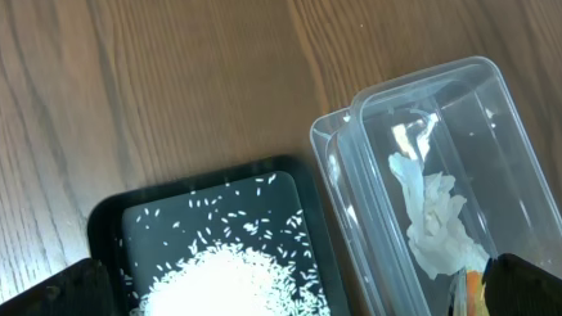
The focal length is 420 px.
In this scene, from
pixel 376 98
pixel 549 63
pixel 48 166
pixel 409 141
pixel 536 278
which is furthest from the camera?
pixel 549 63

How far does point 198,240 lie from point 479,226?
0.885 feet

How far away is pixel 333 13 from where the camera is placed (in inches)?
17.28

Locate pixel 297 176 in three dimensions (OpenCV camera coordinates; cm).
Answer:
(1.6, 1.7, 40.2)

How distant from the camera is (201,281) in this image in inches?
14.88

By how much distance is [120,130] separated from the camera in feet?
1.276

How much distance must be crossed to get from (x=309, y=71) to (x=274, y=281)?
0.208 metres

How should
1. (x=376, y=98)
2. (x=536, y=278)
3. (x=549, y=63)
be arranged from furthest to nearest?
1. (x=549, y=63)
2. (x=376, y=98)
3. (x=536, y=278)

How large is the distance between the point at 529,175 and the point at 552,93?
188mm

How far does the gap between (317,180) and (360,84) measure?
0.114m

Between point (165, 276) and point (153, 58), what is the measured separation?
0.203 m

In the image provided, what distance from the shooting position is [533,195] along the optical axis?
345 mm

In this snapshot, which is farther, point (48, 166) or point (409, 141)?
point (409, 141)

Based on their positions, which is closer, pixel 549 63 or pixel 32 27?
pixel 32 27

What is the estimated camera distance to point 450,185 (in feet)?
1.292

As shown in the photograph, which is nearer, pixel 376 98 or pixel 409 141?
pixel 376 98

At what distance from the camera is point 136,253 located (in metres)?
0.373

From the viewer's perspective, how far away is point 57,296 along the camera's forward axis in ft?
0.251

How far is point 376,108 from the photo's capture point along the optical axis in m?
0.376

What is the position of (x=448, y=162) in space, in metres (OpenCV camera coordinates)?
(0.167, 0.004, 0.413)

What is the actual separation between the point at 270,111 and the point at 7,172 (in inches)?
9.45

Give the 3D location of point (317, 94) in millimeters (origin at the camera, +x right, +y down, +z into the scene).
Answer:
(37, -65, 422)

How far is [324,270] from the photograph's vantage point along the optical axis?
1.289 feet
